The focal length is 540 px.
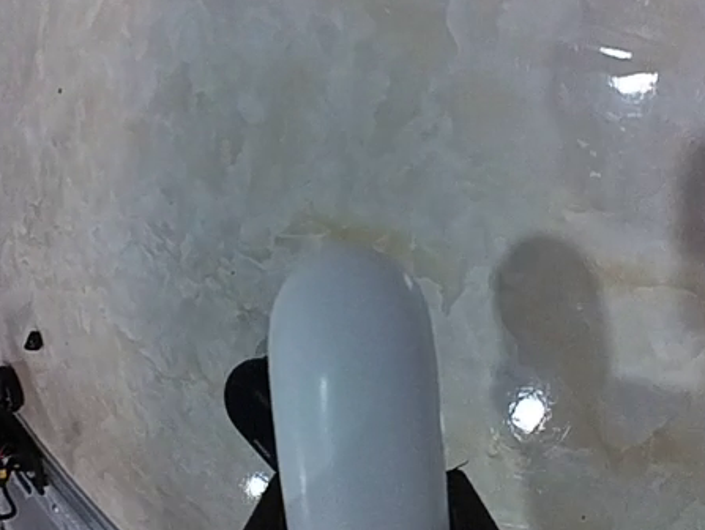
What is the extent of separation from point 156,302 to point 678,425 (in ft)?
0.819

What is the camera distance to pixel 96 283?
0.317 meters

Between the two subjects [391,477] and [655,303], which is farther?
[655,303]

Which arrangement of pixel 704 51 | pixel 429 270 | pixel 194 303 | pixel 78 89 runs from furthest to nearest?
pixel 78 89
pixel 194 303
pixel 429 270
pixel 704 51

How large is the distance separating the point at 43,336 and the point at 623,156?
1.419ft

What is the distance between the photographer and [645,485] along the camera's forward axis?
0.492ft

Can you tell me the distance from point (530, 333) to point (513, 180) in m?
0.049

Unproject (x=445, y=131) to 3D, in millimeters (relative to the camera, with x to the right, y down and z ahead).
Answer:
(30, -42, 167)

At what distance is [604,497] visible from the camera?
15.9cm

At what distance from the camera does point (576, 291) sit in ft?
0.503

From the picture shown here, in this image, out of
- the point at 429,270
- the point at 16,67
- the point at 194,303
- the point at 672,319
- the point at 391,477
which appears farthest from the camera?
the point at 16,67

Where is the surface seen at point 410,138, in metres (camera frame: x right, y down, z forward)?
(0.019, -0.042, 0.174)

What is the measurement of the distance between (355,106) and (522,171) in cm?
6.4

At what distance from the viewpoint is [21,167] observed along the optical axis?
1.200ft

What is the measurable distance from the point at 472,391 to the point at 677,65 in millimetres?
124

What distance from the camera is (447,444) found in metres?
0.191

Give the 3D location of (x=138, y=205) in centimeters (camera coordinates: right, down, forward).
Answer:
(-11.5, -3.0, 27.2)

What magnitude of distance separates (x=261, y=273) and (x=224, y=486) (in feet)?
0.451

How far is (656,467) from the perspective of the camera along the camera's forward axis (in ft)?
0.483

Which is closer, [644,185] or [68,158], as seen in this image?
[644,185]

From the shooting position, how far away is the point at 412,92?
0.170m

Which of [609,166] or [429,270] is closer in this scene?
[609,166]

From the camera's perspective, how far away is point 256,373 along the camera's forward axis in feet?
0.712
